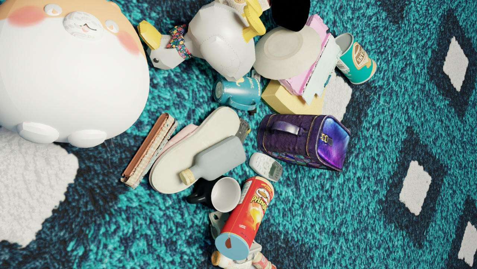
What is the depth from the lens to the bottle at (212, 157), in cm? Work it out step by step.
Edge pixels: (181, 179), (243, 146)
True size parallel to the image plane ≈ 16.5 cm
Size in the image = √((243 - 181)² + (179 - 146)²) = 70 px
Focal length ≈ 340 px
Distance from the camera = focal length · true size / size in the image = 340 · 16.5 / 70 = 80.1 cm
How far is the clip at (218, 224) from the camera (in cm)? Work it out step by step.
Edge pixels: (209, 214), (252, 257)
True size parallel to the image plane ≈ 16.0 cm
Size in the image = √((252 - 209)² + (257 - 214)²) = 61 px
Distance from the camera = focal length · true size / size in the image = 340 · 16.0 / 61 = 89.2 cm
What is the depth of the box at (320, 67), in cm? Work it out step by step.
Edge pixels: (325, 24), (292, 94)
True size parallel to the image plane ≈ 21.7 cm
Size in the image = √((325 - 292)² + (94 - 24)²) = 77 px
Distance from the camera = focal length · true size / size in the image = 340 · 21.7 / 77 = 95.8 cm
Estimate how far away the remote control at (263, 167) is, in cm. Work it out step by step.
Edge pixels: (249, 158), (281, 174)
True size parallel to the image plane ≈ 10.1 cm
Size in the image = √((281 - 249)² + (174 - 158)²) = 36 px
Distance from the camera = focal length · true size / size in the image = 340 · 10.1 / 36 = 95.4 cm
